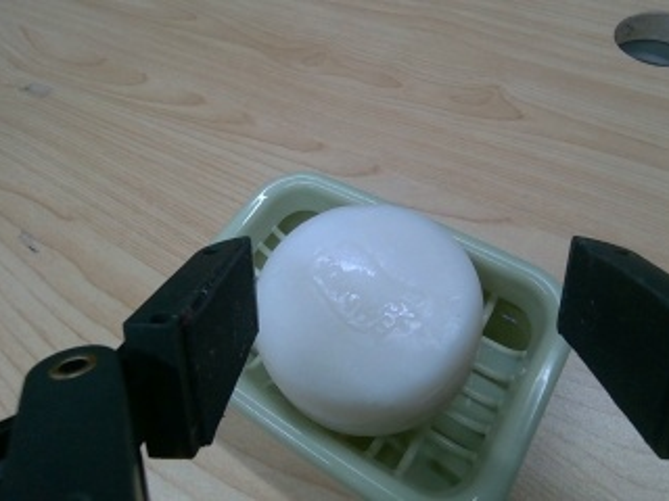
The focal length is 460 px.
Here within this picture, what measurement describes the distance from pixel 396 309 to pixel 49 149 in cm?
24.2

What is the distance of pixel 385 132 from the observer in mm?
228

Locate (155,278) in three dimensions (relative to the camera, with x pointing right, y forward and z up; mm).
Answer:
(-77, 204, -12)

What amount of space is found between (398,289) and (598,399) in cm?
8.5

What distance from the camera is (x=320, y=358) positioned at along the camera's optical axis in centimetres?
11.6

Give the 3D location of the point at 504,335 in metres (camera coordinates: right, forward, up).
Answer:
(0.058, 0.150, -0.029)

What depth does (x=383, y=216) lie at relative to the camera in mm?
135

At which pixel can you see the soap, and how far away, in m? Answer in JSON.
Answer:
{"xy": [371, 314], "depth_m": 0.118}

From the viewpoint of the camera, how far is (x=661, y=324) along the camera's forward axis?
67mm

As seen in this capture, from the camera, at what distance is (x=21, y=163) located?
0.867 ft

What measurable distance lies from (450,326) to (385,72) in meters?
0.18

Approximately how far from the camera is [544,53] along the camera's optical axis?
24.0cm

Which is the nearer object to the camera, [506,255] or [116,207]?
[506,255]

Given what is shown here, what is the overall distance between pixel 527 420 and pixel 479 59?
0.662ft

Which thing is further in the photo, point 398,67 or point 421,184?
point 398,67

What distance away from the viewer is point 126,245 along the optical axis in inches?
8.59

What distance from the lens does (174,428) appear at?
0.227 ft

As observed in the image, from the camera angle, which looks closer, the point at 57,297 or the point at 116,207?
the point at 57,297
